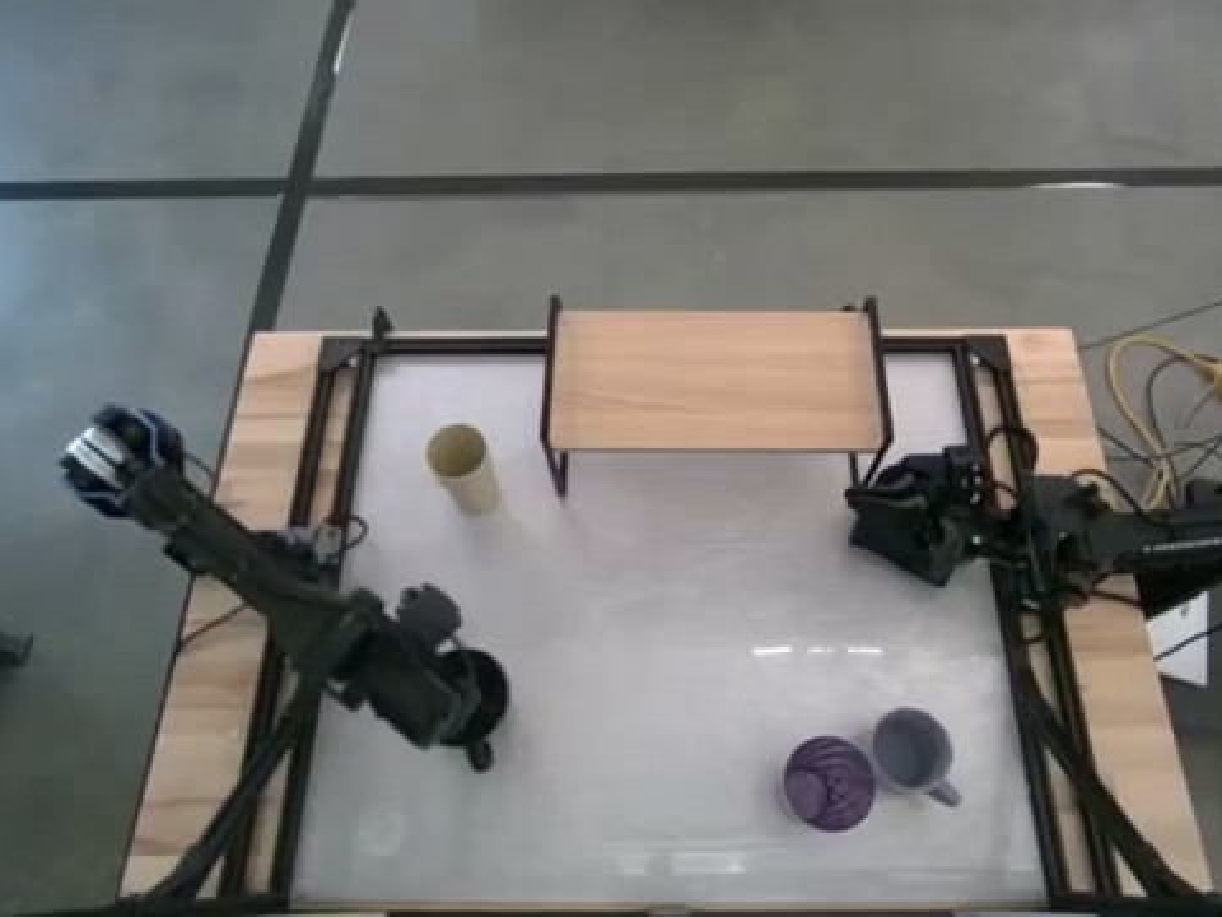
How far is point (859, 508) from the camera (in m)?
0.845
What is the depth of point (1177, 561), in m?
0.863
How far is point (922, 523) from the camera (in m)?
0.816
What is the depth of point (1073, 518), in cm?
76.3
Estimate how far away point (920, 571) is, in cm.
79.4
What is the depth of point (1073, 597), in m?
0.911
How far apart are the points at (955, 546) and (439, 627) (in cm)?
51.5
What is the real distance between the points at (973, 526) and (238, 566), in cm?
69.2
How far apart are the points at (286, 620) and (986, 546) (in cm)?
67.1
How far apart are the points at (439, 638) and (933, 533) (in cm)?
50.9
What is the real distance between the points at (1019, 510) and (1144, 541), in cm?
14.4
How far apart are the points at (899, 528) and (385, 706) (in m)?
0.530
